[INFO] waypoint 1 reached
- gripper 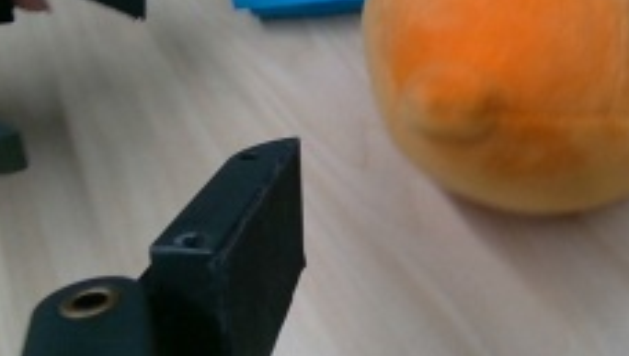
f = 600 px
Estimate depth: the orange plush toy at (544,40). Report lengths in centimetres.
15

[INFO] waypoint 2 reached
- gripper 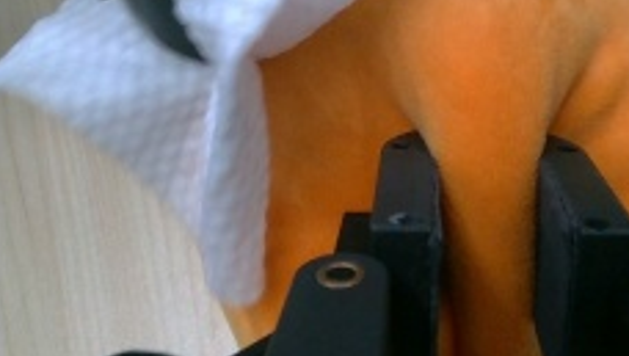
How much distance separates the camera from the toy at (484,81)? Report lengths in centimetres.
8

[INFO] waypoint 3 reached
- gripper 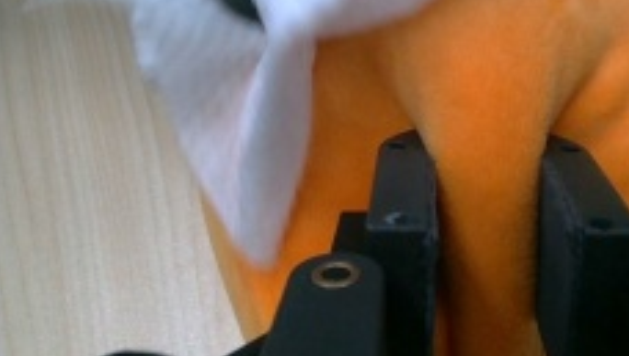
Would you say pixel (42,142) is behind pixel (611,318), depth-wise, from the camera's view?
yes

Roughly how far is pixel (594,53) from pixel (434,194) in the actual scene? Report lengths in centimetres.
4

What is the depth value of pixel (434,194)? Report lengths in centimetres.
8

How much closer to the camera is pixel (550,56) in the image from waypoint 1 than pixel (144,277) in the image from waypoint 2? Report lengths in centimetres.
5

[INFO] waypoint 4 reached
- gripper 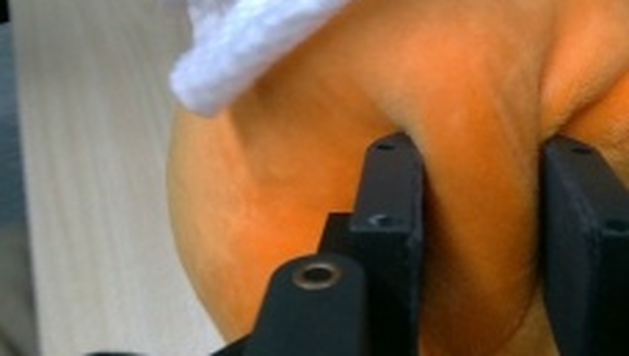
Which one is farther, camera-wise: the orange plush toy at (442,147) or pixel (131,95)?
pixel (131,95)

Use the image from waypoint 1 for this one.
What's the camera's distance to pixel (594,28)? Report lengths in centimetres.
15

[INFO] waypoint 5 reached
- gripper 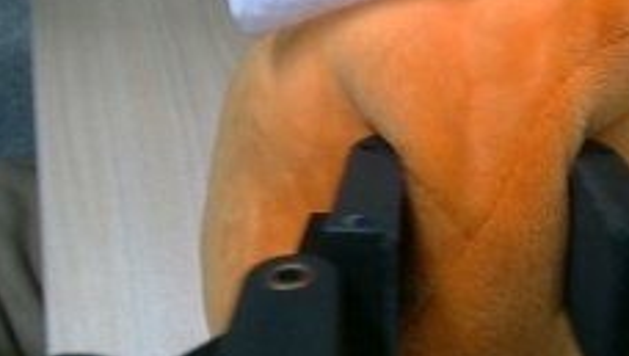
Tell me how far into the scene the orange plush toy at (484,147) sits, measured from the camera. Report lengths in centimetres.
9

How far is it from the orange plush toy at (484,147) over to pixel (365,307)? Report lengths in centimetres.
3

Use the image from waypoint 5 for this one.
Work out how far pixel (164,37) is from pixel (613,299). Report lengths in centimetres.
26

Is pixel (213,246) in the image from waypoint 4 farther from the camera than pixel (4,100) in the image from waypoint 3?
no

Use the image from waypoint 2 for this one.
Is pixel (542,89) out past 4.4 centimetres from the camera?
yes

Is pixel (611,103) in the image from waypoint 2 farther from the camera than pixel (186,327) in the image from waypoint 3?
no

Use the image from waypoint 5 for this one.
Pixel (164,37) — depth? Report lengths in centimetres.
29

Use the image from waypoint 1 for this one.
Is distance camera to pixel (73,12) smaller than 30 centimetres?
no

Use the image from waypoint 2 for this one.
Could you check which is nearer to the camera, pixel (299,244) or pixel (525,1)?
pixel (525,1)

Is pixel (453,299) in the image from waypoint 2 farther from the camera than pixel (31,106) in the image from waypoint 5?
no

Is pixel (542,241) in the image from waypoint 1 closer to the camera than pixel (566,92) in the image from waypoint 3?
no

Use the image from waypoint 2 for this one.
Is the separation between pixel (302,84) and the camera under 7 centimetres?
no

